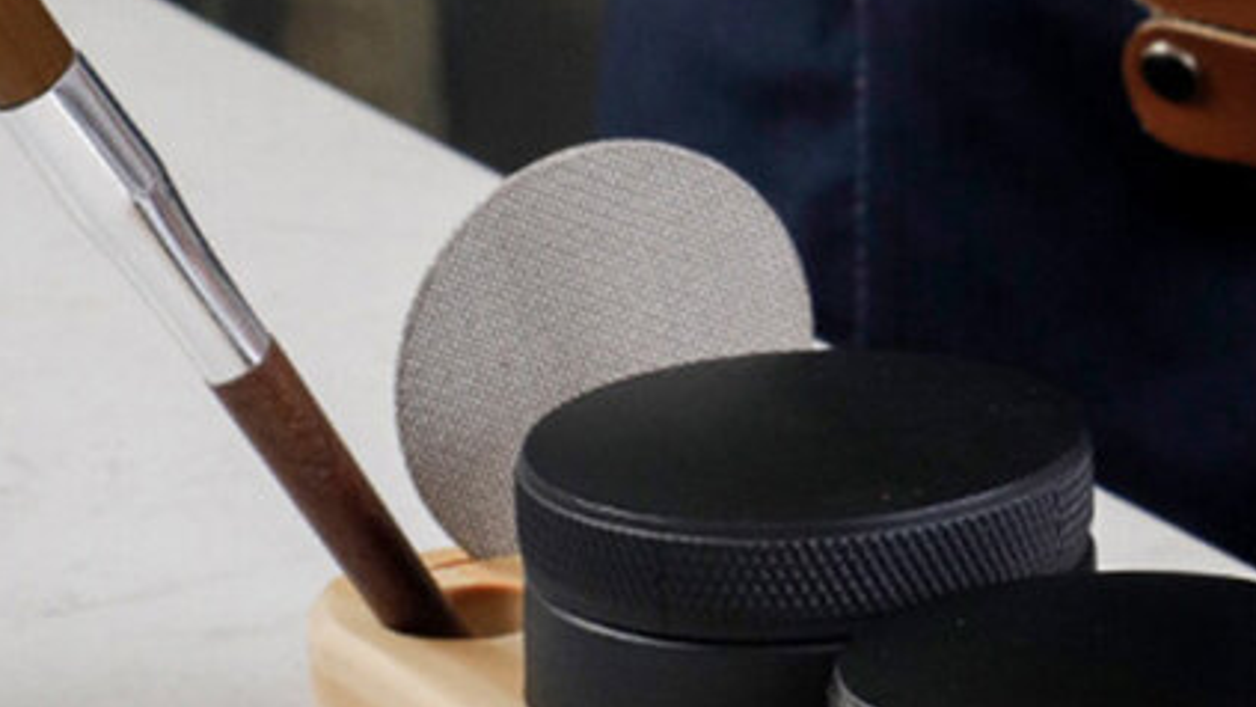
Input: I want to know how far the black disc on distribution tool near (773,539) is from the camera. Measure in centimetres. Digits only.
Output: 69.9
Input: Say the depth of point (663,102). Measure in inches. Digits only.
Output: 41.1
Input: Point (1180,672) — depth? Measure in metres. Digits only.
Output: 0.671
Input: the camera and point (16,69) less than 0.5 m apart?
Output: no
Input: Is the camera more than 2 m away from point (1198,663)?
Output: no
